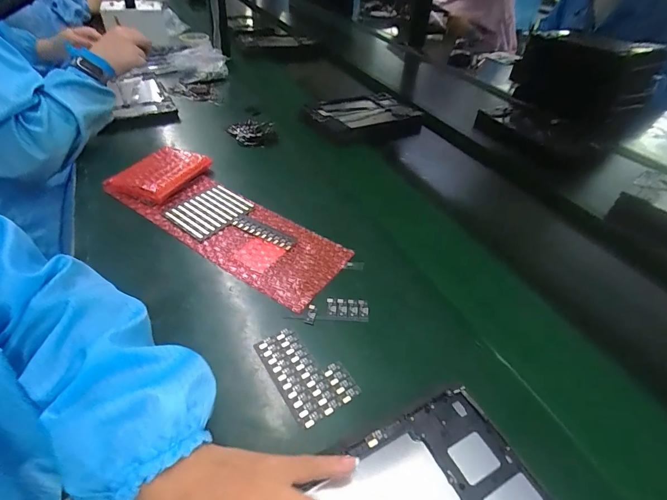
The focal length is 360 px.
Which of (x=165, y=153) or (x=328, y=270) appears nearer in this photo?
(x=328, y=270)

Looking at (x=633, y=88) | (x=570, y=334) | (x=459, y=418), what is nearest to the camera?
(x=459, y=418)

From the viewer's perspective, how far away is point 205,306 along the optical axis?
0.398 meters

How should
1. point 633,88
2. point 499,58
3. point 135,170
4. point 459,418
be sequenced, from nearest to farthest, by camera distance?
point 459,418
point 135,170
point 633,88
point 499,58

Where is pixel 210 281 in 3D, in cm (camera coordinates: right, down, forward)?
(-14.4, 3.7, 42.0)

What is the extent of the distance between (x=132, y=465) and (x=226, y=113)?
2.337 feet

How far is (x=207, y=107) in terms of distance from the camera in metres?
0.799

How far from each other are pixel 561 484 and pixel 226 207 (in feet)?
1.548

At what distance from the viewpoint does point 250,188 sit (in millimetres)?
747

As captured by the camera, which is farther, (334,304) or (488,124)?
(488,124)

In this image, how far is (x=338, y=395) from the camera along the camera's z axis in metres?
0.328

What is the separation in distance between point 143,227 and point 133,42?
1.275 ft

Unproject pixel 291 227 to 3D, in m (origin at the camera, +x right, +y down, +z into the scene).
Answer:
(-0.056, -0.030, 0.483)

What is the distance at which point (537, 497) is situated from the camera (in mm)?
259

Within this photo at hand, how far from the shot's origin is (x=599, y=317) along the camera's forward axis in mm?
413

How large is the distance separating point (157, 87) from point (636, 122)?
50.71 inches

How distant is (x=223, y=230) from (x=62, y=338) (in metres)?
0.234

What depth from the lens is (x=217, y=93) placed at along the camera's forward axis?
0.838 meters

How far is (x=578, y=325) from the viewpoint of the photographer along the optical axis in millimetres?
407

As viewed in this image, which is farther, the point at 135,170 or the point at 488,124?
the point at 488,124

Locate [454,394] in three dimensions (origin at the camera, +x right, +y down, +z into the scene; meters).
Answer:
(0.103, 0.123, 0.307)

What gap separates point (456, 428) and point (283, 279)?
0.762 feet

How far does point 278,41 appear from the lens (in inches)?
56.67
